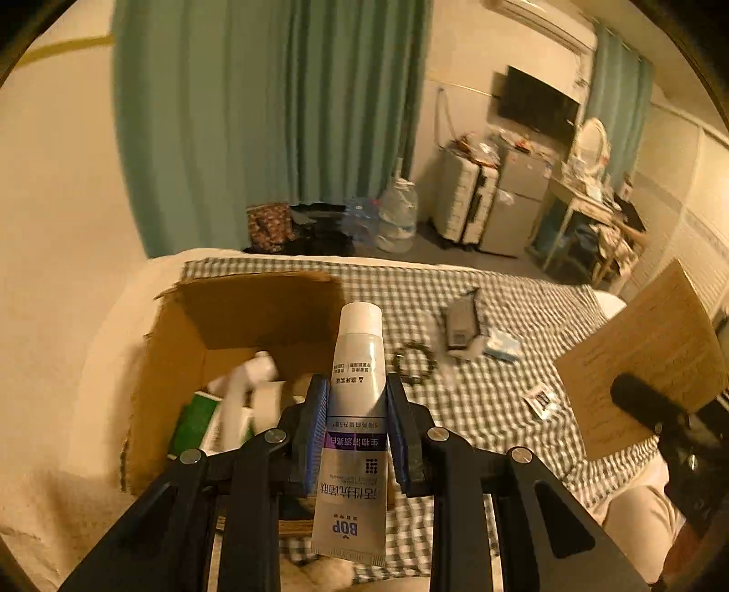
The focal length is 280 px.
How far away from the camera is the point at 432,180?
1851 millimetres

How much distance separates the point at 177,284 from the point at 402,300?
0.38 metres

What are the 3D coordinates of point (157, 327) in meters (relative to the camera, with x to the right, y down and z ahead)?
(-0.218, 0.018, 0.260)

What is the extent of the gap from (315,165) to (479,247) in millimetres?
1317

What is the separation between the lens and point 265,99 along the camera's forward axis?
3.843 ft

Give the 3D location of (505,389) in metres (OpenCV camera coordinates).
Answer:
(0.252, 0.128, 0.402)

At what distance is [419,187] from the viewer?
190.4cm

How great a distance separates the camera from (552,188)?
5.192ft

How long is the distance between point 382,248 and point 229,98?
1205mm

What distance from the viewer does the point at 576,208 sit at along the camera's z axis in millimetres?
1412

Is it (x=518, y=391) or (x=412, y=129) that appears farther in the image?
(x=412, y=129)

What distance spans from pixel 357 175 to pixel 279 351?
1.86 m

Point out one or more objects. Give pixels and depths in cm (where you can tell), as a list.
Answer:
- carton (638, 359)
- white BOP tube (358, 410): 10.7 cm
- small barcode label (541, 401): 37.8 cm
- dark hair tie (414, 359)
- checked cloth (479, 410): 37.9 cm
- green-and-white pack (196, 421): 25.4 cm

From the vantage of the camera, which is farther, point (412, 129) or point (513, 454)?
point (412, 129)

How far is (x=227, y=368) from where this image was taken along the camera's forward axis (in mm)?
386

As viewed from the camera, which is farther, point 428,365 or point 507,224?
point 507,224

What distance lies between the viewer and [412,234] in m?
1.67

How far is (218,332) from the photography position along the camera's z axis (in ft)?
1.24
